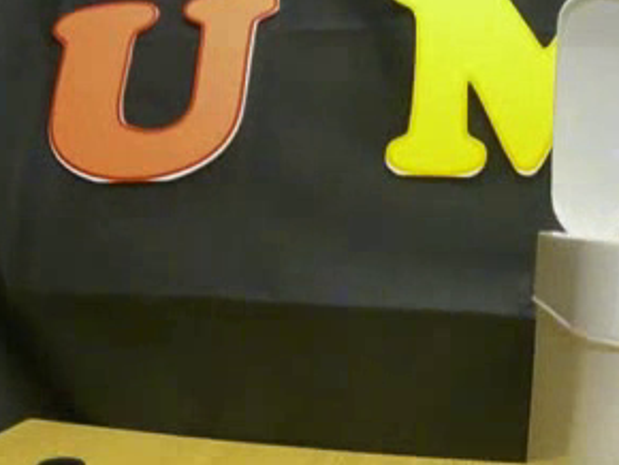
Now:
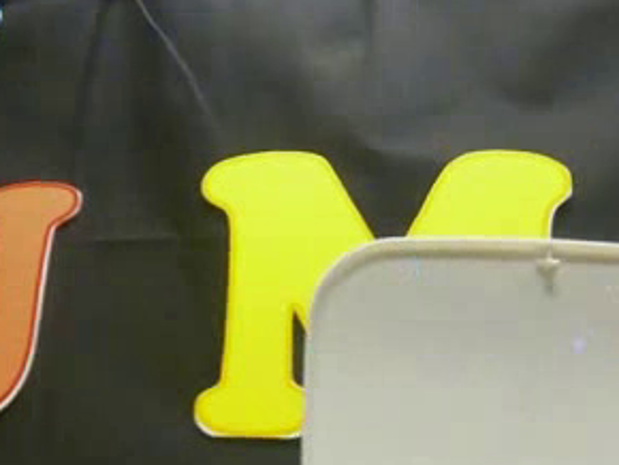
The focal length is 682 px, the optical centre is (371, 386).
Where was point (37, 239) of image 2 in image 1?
[242, 31]
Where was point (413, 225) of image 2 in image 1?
[561, 30]
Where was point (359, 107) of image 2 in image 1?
out of view
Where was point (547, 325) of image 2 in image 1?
out of view
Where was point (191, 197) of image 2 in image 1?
out of view
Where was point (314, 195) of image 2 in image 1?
out of view
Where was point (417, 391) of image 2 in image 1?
out of view
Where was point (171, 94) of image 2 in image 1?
out of view
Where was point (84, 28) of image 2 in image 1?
out of view
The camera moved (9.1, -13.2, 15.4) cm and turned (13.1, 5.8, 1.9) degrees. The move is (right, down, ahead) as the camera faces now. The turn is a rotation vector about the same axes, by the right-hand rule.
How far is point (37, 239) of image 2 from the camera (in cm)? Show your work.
Match in image 1: (242, 31)
Lens distortion: too large to triangulate
Estimated depth ≈ 59.8 cm
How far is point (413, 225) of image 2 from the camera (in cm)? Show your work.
Match in image 1: (561, 30)
Lens distortion: too large to triangulate
Estimated depth ≈ 59.6 cm
